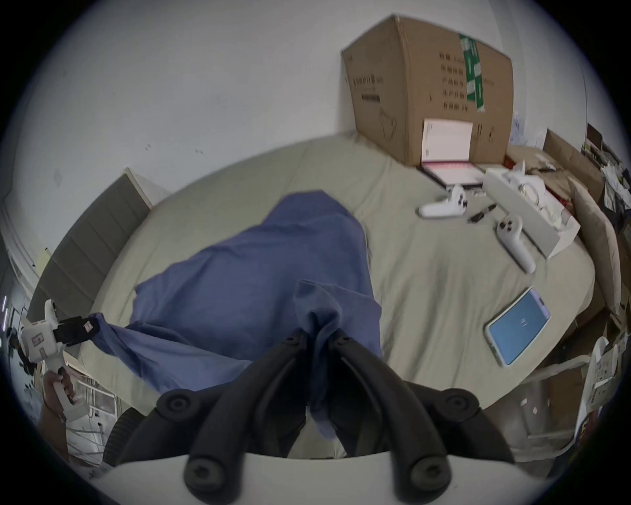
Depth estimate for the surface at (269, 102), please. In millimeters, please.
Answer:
~760 mm
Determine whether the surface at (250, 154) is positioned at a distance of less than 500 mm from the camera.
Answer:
nope
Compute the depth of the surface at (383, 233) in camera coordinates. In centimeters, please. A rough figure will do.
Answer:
~34 cm
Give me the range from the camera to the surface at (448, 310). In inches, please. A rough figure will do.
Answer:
~8 in
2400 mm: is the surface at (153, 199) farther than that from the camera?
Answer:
nope
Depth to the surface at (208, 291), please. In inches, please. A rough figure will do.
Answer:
~12 in
